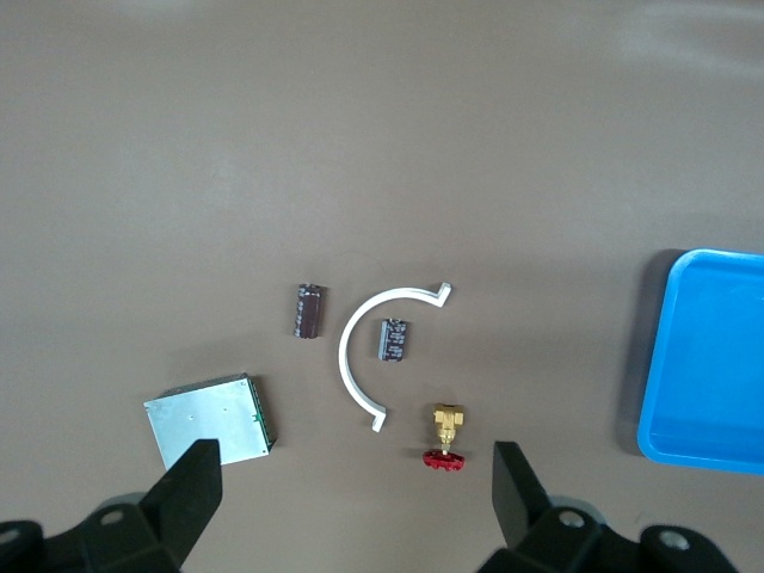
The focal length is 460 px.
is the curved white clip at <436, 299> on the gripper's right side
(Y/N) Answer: Y.
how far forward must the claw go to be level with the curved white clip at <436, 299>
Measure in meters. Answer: That'd be 0.381 meters.
